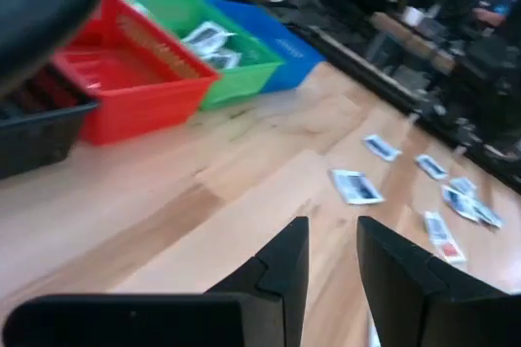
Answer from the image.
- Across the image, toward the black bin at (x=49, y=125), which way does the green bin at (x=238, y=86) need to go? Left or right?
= left
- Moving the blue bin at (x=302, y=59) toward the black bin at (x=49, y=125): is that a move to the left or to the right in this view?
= left
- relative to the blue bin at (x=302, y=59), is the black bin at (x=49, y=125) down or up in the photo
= down
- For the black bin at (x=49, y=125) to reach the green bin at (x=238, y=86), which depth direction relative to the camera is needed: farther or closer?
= farther
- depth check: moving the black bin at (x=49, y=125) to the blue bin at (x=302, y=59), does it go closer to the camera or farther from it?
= farther
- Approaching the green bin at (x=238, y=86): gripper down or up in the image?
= up
